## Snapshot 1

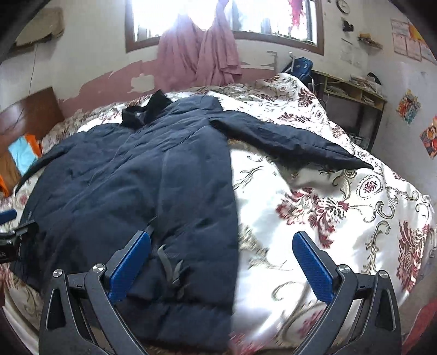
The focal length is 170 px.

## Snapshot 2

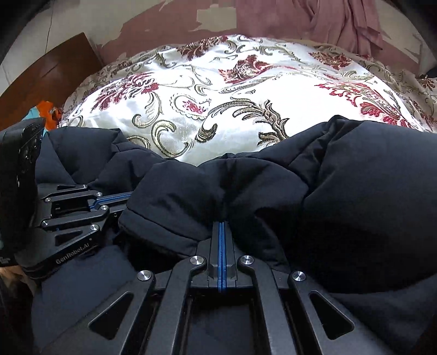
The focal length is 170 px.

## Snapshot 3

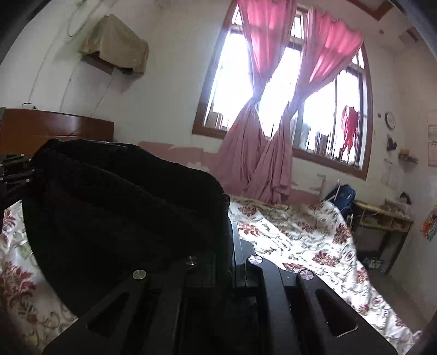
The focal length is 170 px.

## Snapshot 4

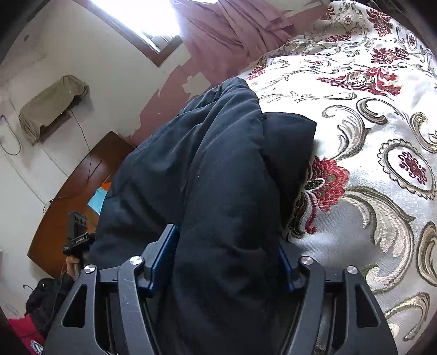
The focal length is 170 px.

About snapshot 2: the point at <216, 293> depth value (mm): 63
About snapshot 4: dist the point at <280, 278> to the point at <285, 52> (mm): 835
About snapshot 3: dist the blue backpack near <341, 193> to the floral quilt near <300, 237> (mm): 622
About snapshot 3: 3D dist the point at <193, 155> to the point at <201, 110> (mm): 409
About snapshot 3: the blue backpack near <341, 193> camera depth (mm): 1130
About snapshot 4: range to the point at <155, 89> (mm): 1128
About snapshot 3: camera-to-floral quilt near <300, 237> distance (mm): 897
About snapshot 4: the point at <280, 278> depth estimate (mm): 74
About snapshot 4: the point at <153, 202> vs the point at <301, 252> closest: point at <301, 252>
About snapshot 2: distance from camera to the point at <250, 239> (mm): 98
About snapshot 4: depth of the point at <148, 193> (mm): 156
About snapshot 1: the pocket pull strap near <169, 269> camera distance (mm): 134
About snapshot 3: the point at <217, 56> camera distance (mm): 1246
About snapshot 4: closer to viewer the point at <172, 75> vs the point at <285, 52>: point at <285, 52>
